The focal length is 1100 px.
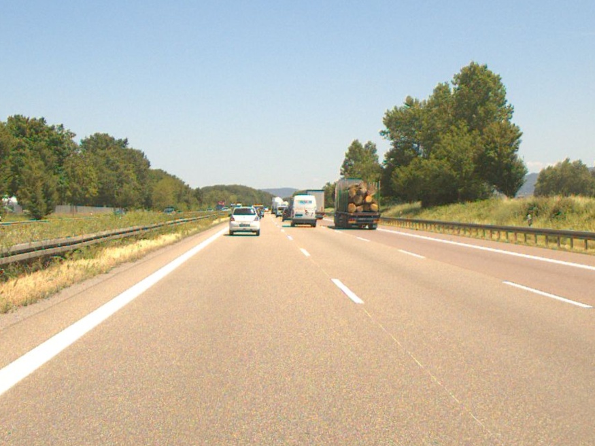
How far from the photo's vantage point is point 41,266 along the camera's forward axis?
24.6 meters

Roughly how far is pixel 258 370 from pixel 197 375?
23.8 inches

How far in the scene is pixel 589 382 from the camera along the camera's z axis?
1010 cm

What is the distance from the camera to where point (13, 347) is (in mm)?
11904

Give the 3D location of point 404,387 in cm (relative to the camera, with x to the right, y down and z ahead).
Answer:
(92, 134, 948)

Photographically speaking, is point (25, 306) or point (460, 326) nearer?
point (460, 326)

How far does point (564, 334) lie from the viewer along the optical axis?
13.9 meters

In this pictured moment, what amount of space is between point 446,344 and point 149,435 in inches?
229

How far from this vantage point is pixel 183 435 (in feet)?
24.3

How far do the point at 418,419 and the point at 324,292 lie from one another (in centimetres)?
1178

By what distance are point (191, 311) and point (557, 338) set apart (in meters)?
5.56

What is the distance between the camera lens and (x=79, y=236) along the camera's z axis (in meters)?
28.8

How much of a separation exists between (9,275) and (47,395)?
1225 centimetres

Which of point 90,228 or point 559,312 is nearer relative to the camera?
point 559,312

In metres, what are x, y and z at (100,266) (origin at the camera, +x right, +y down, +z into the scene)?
(-4.74, 1.00, 26.38)

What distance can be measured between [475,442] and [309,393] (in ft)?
6.81

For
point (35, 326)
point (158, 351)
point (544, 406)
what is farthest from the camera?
point (35, 326)

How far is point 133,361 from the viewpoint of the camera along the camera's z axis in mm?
10911

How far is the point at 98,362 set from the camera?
10788 mm

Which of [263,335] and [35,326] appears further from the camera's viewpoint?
[35,326]

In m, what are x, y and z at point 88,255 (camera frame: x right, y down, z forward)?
(-5.49, 0.81, 28.66)

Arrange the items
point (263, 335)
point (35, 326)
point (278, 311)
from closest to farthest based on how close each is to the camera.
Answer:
point (263, 335), point (35, 326), point (278, 311)

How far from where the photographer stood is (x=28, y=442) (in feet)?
23.2
